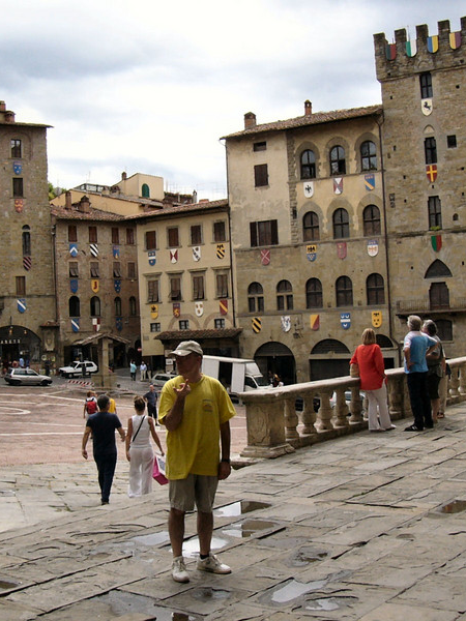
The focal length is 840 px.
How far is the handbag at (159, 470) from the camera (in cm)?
1390.0
